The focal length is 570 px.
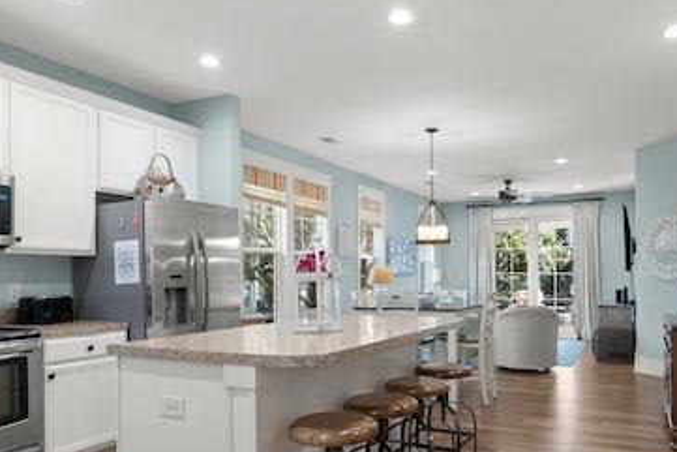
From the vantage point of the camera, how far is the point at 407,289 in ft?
31.5

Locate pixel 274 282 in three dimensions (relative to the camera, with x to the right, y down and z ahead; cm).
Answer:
(-67, 62, 615)

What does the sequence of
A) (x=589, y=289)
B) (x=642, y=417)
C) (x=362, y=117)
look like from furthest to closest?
(x=589, y=289)
(x=362, y=117)
(x=642, y=417)

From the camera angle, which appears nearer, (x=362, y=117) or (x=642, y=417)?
(x=642, y=417)

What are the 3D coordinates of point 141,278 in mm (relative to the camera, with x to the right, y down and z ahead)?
(-1282, 357, 3795)

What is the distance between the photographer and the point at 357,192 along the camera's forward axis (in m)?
8.03

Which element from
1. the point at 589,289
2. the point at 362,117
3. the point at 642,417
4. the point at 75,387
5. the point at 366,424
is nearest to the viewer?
the point at 366,424

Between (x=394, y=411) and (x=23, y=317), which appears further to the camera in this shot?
(x=23, y=317)

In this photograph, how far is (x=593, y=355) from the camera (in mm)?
7817

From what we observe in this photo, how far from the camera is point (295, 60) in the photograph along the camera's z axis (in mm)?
4087

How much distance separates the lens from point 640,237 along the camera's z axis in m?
6.41

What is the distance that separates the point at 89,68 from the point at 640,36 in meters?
3.76

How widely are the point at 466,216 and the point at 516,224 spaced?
983 millimetres

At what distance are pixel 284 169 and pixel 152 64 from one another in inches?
92.5

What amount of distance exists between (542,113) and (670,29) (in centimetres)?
179

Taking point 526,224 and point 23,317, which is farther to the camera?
point 526,224

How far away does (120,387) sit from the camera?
7.78 ft

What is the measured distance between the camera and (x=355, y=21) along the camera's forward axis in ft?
11.4

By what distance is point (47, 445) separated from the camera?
329cm

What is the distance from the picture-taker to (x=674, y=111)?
5172 mm

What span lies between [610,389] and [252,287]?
12.5 feet

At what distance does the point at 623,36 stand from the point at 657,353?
4.10m

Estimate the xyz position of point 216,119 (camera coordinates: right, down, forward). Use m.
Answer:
(-1.00, -0.87, 4.90)
